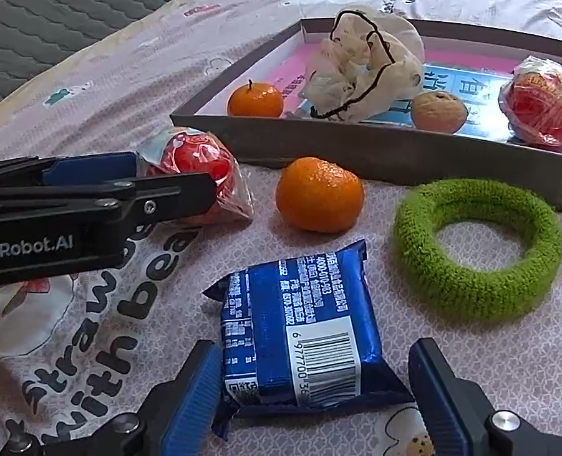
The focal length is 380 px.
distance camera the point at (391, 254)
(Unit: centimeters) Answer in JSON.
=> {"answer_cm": 15.7}
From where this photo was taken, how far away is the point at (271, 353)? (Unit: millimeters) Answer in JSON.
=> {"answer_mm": 117}
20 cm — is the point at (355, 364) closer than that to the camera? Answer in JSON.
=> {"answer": true}
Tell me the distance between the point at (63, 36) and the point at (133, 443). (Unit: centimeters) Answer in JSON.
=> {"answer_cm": 84.6}
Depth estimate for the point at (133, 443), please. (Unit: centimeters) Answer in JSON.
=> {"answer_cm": 7.0}
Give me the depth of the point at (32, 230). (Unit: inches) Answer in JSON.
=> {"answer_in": 3.6}
